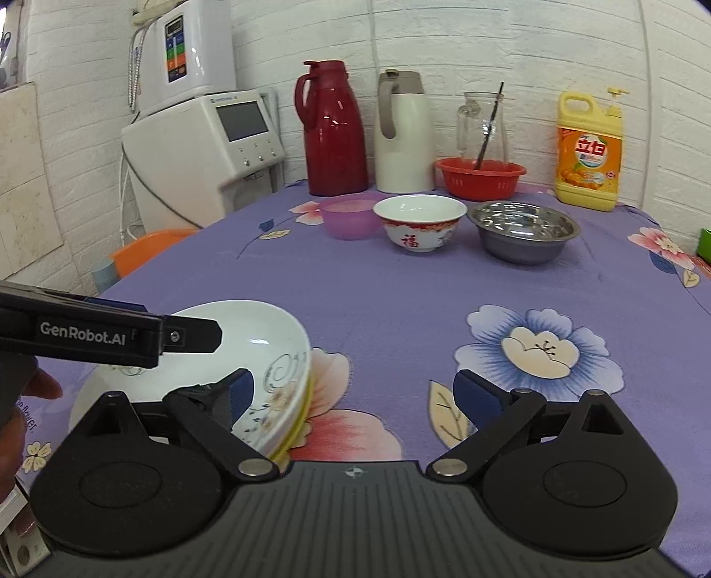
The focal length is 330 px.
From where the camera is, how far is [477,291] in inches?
12.15

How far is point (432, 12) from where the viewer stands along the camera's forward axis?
53.4cm

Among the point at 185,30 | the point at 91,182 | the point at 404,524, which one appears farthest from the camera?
the point at 91,182

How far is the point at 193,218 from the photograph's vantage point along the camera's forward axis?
783mm

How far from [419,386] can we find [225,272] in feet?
0.934

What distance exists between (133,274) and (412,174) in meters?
0.528

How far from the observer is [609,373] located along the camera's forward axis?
0.626ft

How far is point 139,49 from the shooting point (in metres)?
0.544

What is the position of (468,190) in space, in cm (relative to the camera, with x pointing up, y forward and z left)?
(18.2, 56.3, -20.5)

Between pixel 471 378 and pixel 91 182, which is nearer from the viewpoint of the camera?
pixel 471 378

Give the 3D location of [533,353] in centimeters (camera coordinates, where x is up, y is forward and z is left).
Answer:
(-4.9, 22.7, -13.7)

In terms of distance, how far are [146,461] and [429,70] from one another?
801mm

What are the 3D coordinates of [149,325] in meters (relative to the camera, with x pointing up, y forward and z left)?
(-0.013, 0.106, 0.077)

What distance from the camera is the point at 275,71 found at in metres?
0.736

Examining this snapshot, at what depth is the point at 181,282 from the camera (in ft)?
1.242

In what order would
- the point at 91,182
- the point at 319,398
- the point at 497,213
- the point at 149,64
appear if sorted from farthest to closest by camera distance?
the point at 91,182
the point at 149,64
the point at 497,213
the point at 319,398

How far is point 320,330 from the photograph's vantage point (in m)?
0.279

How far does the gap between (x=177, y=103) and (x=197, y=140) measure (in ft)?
0.473

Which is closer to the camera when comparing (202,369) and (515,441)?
(515,441)

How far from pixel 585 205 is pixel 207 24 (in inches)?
37.26

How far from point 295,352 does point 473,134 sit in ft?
1.774

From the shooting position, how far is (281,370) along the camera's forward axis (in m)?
0.206
